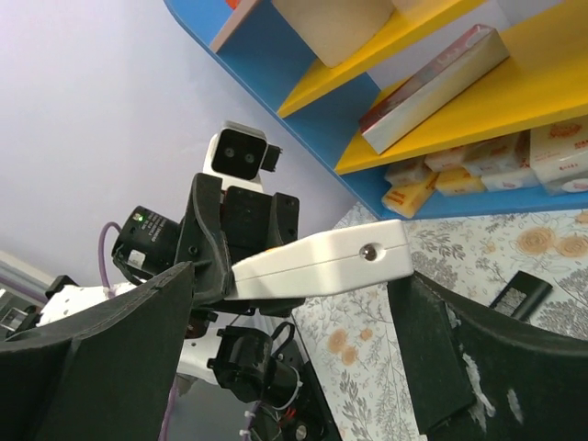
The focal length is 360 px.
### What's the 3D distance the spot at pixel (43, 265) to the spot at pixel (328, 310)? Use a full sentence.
The spot at pixel (328, 310) lies at a distance from the spot at pixel (43, 265) of about 22.1 inches.

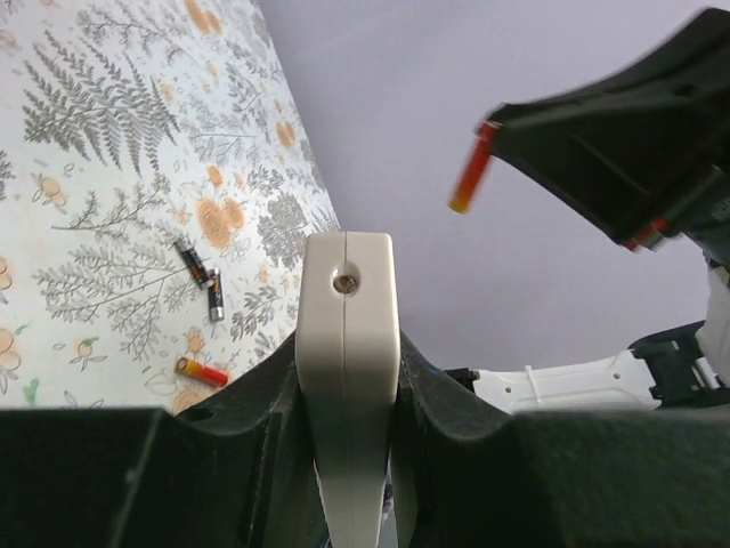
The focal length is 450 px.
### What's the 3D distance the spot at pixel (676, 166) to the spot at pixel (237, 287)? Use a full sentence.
The spot at pixel (237, 287) lies at a distance from the spot at pixel (676, 166) of about 12.8 inches.

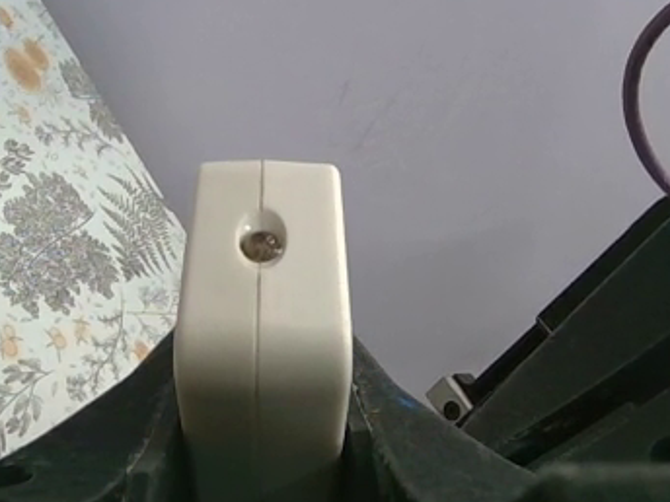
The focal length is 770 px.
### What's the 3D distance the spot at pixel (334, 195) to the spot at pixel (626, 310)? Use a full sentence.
The spot at pixel (626, 310) lies at a distance from the spot at pixel (334, 195) of about 4.3 inches.

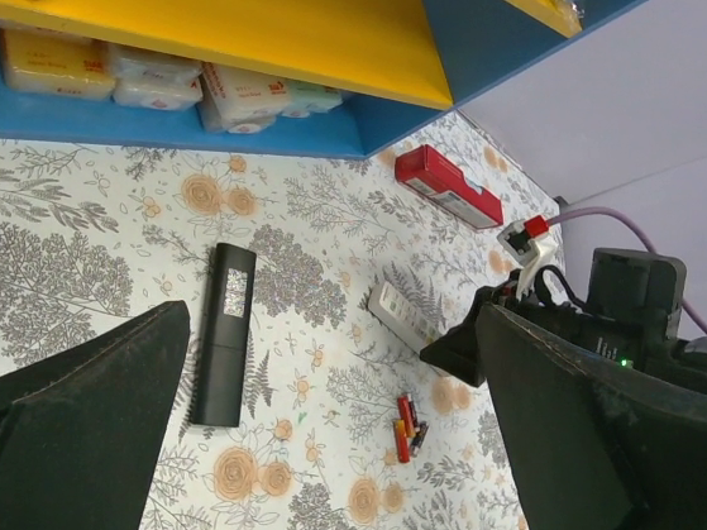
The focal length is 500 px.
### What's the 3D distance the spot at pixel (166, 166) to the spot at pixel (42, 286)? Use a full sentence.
The spot at pixel (42, 286) lies at a distance from the spot at pixel (166, 166) of about 5.7 inches.

